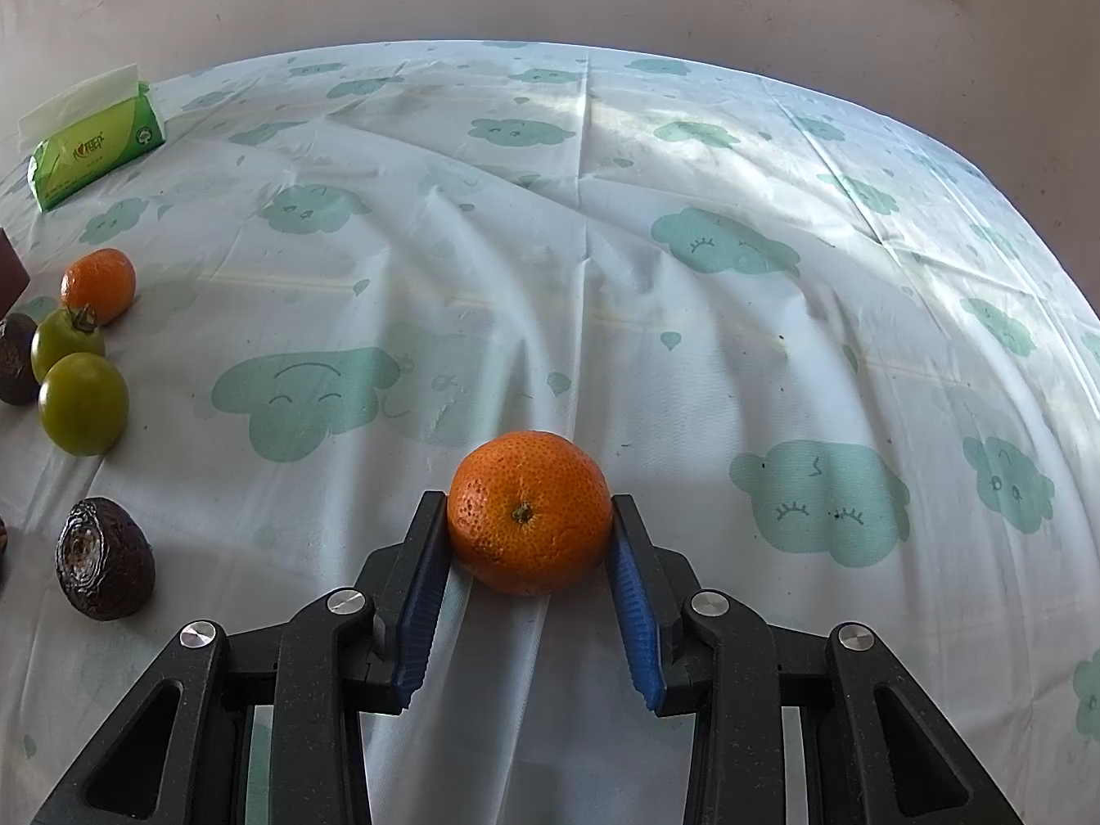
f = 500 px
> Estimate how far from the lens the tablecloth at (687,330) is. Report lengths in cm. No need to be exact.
Around 17 cm
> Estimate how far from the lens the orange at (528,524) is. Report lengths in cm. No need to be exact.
Around 10 cm
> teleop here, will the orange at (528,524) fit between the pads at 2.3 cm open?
No
